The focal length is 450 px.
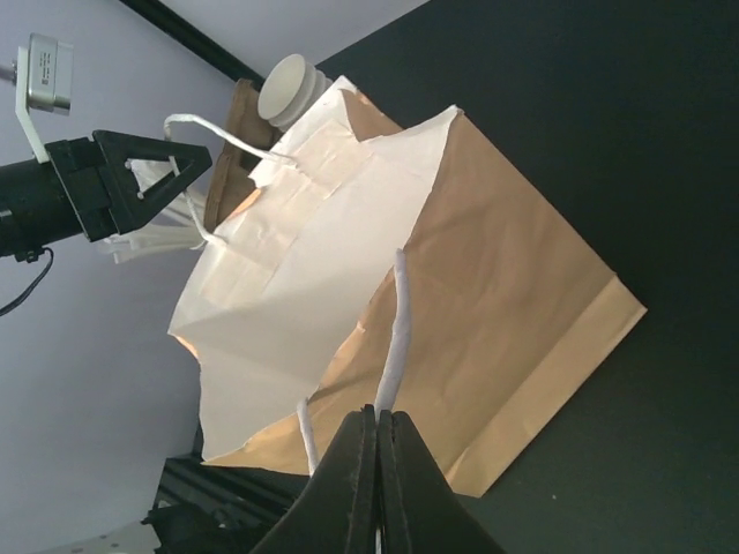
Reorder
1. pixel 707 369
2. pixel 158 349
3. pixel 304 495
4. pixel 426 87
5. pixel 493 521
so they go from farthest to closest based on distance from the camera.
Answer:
pixel 158 349, pixel 426 87, pixel 493 521, pixel 707 369, pixel 304 495

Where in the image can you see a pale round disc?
(288, 90)

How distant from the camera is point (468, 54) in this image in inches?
22.68

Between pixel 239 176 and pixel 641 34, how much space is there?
0.45 meters

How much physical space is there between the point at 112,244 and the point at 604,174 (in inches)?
22.89

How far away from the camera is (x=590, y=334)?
1.087ft

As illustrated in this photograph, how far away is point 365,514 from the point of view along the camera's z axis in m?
0.06

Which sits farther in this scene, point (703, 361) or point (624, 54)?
point (624, 54)

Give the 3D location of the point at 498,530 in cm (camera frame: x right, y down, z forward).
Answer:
(11.3, 21.3, 37.9)

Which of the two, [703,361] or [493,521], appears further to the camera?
[493,521]

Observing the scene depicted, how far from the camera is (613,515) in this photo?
32.8 cm

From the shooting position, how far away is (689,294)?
338 millimetres

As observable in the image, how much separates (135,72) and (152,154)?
1.847ft

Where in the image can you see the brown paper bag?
[462,287]

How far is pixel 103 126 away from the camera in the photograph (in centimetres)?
71.4

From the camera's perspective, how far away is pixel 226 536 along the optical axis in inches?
19.57

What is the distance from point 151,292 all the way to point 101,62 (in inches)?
14.87

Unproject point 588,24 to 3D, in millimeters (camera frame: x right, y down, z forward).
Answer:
(235, -267, 470)

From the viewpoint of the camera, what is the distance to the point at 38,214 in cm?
29.2
